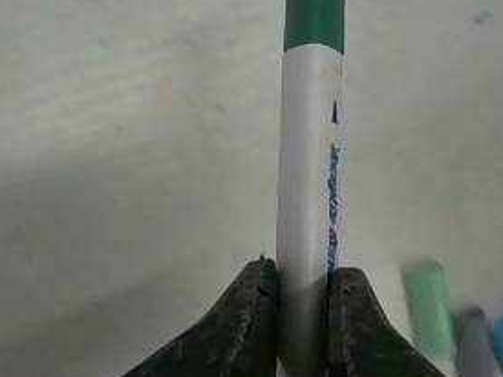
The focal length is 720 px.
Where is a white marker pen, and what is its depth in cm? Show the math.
Location: (310, 169)
Endpoints: (279, 204), (337, 206)
Size in pixels = √((337 − 279)² + (206 − 204)²) = 58 px
Actual size ≈ 1.2 cm
Distance = focal length × actual size / size in pixels = 720 × 1.2 / 58 = 14.9 cm
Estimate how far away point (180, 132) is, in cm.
21.3
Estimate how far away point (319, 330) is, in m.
0.140
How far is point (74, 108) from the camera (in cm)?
20.2
